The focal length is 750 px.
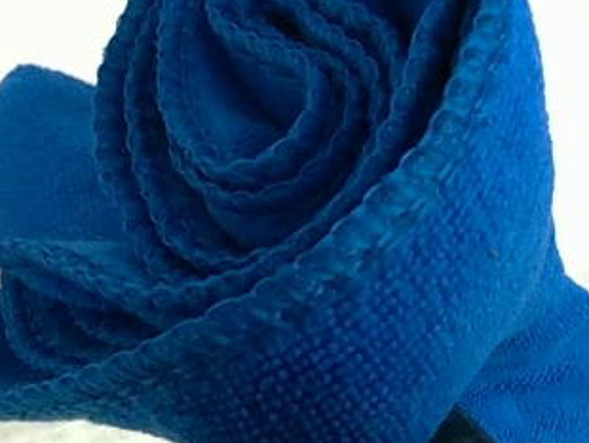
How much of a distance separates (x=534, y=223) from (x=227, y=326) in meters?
0.040

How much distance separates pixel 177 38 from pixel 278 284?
0.042 meters

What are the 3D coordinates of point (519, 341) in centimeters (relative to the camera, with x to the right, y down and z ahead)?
(3.7, 2.0, 11.9)

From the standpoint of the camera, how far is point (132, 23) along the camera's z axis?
0.103 m

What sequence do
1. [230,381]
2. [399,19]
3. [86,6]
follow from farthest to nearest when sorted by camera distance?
[86,6], [399,19], [230,381]

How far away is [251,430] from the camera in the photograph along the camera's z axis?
74 millimetres

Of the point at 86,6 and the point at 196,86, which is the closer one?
the point at 196,86

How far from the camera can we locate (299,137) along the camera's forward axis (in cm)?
8.7

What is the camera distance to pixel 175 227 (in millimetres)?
91

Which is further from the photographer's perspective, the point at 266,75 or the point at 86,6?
the point at 86,6

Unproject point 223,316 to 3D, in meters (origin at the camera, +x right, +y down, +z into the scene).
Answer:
(-0.007, 0.009, 0.069)

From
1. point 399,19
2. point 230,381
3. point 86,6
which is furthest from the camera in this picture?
point 86,6

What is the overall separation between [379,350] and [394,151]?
0.069ft

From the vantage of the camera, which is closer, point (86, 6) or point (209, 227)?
point (209, 227)

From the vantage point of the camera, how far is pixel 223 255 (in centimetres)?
8.7

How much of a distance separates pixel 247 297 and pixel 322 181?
0.071ft

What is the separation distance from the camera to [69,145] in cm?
12.0

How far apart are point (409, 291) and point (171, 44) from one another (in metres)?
0.046

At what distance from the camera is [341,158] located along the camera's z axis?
0.282 ft

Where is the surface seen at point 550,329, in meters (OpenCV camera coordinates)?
(0.045, 0.019, 0.125)

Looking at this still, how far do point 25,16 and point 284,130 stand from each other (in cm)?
16.1

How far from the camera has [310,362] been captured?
0.071 metres

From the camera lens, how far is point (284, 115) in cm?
9.6
